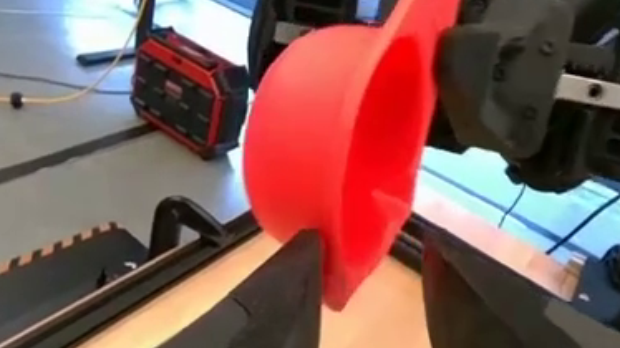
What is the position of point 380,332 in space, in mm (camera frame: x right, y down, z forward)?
(65, 145, 496)

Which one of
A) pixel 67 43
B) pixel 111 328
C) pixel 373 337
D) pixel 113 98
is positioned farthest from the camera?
pixel 67 43

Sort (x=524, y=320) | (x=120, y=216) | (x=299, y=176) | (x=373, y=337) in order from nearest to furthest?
(x=524, y=320), (x=299, y=176), (x=373, y=337), (x=120, y=216)

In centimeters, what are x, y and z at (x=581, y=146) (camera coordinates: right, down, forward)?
(10.8, -1.1, 21.1)

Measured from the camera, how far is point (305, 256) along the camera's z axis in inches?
3.56

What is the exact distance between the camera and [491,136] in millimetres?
190

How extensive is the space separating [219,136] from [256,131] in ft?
6.944

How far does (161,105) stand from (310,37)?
227.5 centimetres

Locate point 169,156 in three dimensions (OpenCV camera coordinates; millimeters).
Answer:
(-574, -73, 2213)

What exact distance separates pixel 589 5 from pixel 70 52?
2.926 metres

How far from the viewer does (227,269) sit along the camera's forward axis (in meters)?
0.514

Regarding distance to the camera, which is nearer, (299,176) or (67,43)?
(299,176)

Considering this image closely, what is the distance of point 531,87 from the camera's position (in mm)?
194

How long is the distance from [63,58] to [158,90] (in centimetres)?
74.9

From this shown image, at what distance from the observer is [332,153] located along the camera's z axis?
10.8cm

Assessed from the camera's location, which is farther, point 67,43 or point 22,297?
point 67,43

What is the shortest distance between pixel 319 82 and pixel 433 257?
4.4 cm

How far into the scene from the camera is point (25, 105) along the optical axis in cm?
225.3

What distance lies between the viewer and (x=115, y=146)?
2.179m

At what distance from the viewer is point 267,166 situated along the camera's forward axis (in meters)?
0.119

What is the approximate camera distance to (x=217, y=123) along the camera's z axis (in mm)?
2147

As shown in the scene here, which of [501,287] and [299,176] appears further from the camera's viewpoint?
[299,176]

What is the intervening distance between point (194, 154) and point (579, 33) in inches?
82.55
